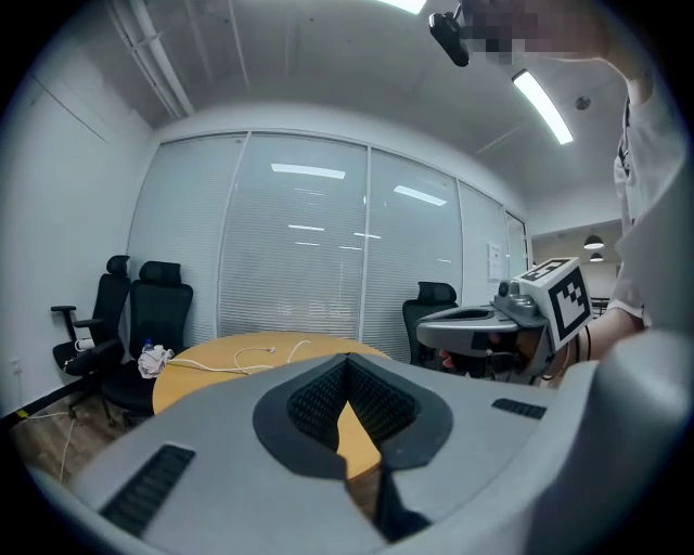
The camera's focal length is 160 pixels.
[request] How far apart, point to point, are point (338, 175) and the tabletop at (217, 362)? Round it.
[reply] roughly 1.41 m
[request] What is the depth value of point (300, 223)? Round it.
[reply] About 1.12 m from the camera.
